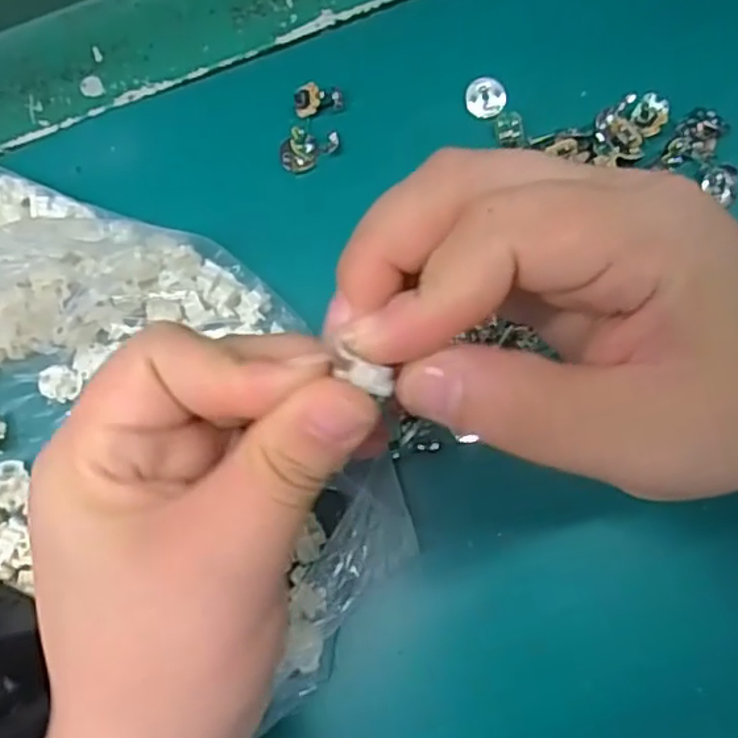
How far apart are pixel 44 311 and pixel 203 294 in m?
0.058

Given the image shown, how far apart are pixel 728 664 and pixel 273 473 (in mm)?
229

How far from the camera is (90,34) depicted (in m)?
0.300

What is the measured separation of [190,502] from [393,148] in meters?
0.179

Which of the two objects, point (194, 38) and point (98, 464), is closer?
point (98, 464)

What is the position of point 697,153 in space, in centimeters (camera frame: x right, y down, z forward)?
(12.4, -8.1, 28.1)

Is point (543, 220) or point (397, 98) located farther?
point (397, 98)

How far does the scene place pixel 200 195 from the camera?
288 mm

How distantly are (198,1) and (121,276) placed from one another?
118mm

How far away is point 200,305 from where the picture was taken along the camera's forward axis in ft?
0.891

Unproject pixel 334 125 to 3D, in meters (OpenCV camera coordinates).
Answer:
(-0.014, -0.095, 0.291)

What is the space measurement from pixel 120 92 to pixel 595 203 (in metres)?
0.219

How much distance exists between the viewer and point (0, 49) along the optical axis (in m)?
0.303

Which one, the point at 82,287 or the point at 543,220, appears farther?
the point at 82,287

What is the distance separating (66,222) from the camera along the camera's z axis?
10.96 inches

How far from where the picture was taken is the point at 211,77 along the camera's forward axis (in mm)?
296

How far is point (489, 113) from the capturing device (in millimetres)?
291

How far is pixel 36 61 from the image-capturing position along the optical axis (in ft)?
0.982

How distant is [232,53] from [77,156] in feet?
0.241

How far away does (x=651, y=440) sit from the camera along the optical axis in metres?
0.154

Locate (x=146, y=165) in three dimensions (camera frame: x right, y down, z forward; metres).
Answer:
(-0.086, -0.079, 0.292)
